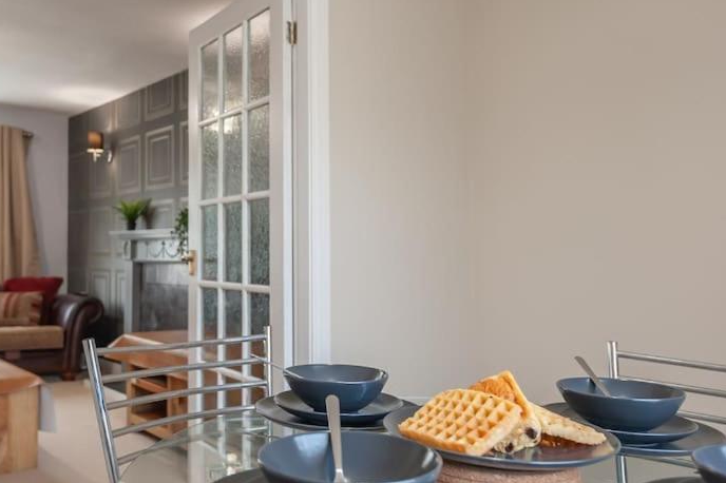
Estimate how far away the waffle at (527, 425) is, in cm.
86.6
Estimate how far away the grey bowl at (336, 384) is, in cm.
112.7
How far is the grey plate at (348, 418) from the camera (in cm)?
115.0
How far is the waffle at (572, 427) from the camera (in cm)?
87.5
